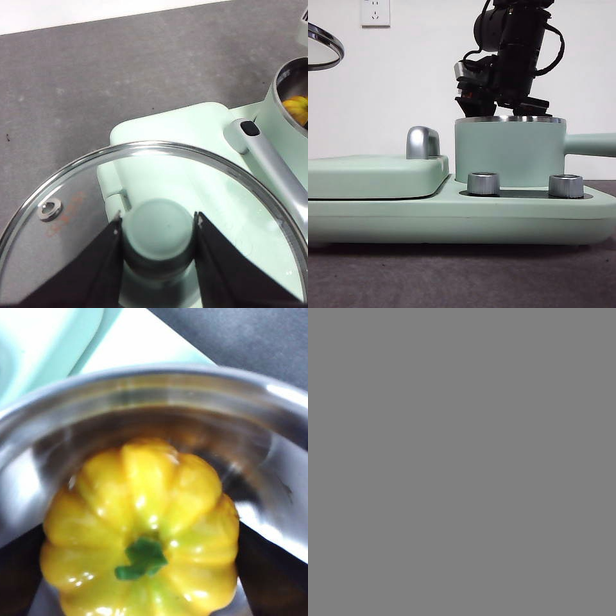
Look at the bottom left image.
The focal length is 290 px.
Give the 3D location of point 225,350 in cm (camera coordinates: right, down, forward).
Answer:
(4.6, -7.3, 19.0)

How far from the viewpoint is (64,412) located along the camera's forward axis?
0.11m

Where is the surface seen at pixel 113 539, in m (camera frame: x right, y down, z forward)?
(-0.013, 0.025, 0.094)

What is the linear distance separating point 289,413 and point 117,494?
0.08 m

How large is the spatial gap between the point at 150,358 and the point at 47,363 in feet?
0.21

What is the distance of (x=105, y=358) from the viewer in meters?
0.19

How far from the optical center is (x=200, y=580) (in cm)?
9.4

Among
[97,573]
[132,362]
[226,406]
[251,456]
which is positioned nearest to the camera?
[97,573]

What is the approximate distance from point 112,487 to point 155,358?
0.12m

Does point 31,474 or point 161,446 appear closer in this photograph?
point 161,446

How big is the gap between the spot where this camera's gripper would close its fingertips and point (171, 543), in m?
0.03

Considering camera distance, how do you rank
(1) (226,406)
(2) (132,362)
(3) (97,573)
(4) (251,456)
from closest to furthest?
(3) (97,573), (1) (226,406), (4) (251,456), (2) (132,362)

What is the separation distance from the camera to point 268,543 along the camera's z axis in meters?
0.10

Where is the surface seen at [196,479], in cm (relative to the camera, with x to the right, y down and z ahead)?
(1.5, 0.6, 10.2)

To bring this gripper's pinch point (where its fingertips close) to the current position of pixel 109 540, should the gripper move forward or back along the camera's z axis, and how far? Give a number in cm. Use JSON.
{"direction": "back", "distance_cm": 2.9}

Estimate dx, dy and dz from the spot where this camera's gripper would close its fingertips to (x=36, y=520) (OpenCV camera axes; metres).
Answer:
(-0.055, 0.000, 0.022)

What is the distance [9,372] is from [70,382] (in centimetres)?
8.1

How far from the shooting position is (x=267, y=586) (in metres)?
0.09

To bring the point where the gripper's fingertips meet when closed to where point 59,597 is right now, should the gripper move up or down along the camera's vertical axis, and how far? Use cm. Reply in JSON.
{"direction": "down", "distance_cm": 1.7}

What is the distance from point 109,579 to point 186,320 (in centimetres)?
16.4

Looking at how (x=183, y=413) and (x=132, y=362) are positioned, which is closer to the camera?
(x=183, y=413)

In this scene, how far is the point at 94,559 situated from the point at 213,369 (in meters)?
0.08

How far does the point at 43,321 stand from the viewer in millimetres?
154

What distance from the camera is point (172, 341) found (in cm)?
18.6

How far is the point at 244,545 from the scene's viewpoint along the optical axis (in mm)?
104

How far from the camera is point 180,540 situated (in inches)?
3.77
